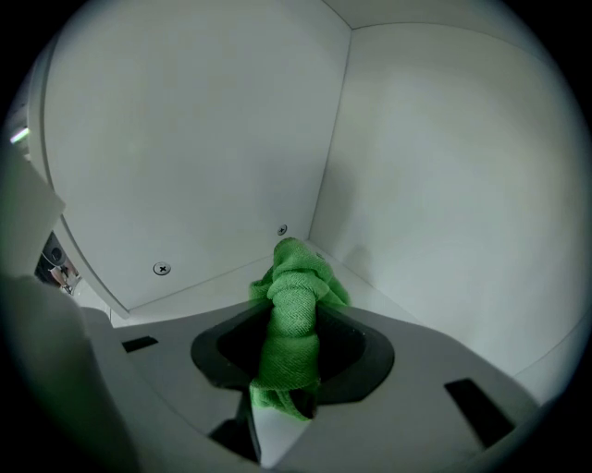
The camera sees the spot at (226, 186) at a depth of 11.0 cm.
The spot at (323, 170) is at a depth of 17.1 cm.
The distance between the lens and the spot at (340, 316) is 7.0 cm.
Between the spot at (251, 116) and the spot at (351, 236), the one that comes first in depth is the spot at (251, 116).
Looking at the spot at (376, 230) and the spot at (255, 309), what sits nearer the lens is the spot at (255, 309).
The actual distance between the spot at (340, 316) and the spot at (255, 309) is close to 5.0 cm.
